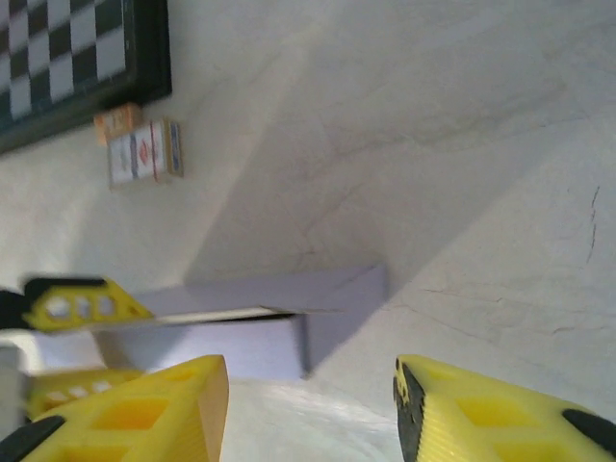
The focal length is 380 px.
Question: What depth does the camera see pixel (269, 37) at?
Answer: Approx. 33.3 cm

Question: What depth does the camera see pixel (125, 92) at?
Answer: Approx. 37.4 cm

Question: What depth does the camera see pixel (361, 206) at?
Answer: Approx. 28.9 cm

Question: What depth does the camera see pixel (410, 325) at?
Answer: Approx. 26.9 cm

